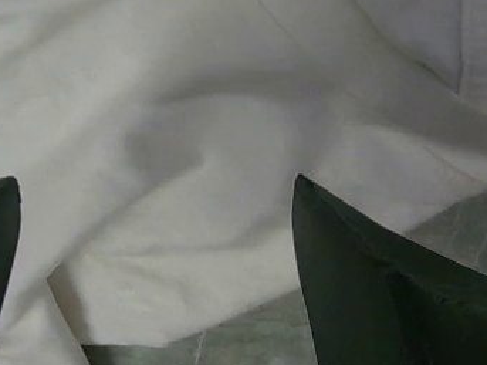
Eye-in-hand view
Query: Where is the cloth seen at (148, 2) left-right relative to the gripper fingers, and how far in mm?
Result: 3 to the left
Query: How far in front of the tool tip does the cloth seen at (148, 2) sit along the approach axis, ignoring sideways offset in mm? Digits only.
Result: 60
